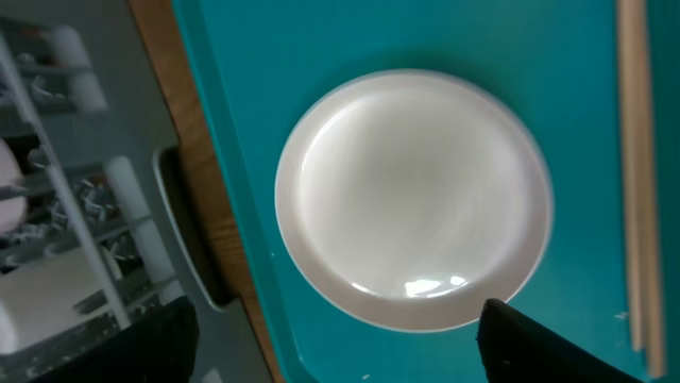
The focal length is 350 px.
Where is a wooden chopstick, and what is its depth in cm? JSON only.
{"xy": [643, 271], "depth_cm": 21.7}
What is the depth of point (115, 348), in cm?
6.5
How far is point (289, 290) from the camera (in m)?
0.311
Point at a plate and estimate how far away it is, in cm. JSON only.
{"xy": [414, 197], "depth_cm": 24.9}
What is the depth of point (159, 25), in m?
0.284
